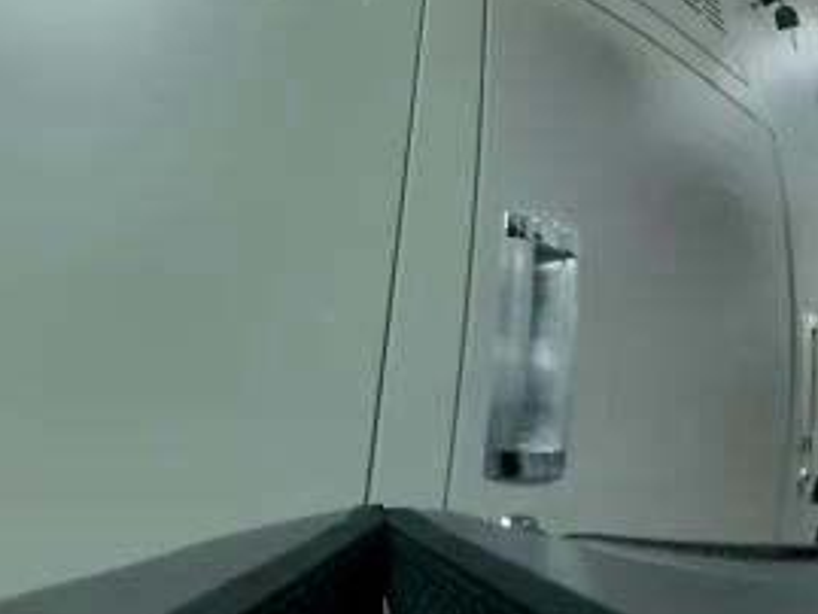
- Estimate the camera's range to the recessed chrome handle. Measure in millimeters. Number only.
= 182
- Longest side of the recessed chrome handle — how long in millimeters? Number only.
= 112
